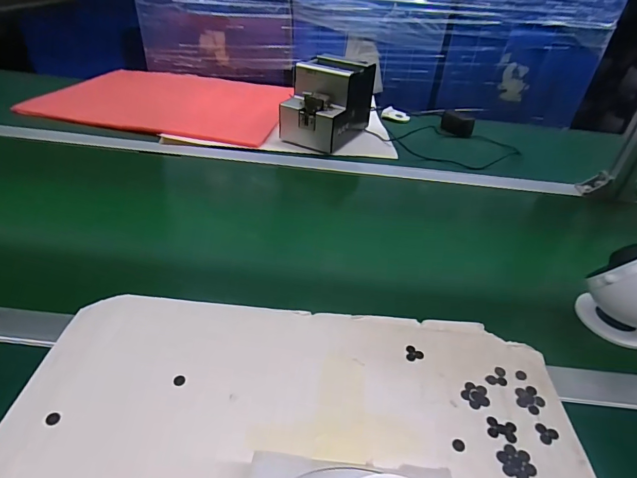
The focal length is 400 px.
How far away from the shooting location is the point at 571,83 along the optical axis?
108.1 centimetres

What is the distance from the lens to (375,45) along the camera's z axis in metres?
1.078

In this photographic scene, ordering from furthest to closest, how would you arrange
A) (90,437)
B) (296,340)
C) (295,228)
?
(295,228), (296,340), (90,437)

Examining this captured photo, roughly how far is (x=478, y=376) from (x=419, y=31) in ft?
3.079

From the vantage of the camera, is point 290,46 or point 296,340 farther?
point 290,46

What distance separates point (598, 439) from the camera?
50.2 centimetres

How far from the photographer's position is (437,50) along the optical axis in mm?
1063

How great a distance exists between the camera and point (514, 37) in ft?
3.338

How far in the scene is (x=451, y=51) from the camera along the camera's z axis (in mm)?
1061

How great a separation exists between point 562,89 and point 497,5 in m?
0.296

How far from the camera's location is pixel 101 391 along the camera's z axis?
35.8 cm

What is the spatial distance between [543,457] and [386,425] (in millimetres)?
136

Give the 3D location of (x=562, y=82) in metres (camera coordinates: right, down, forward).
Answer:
(0.665, -0.426, 1.086)

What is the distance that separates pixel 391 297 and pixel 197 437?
38.80 inches

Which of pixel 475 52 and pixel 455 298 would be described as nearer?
pixel 475 52

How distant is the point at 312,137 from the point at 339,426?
578 mm

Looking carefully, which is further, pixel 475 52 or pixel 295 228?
pixel 295 228

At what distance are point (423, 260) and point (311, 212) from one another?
38.2 centimetres

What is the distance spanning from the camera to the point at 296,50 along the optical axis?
1093mm

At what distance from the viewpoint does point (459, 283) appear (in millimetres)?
1201

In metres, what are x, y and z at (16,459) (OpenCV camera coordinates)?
(-0.232, 0.169, 0.306)

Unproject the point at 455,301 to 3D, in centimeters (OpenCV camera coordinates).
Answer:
(42.1, 19.1, 121.8)

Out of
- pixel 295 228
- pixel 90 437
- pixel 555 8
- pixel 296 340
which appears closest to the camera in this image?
pixel 90 437
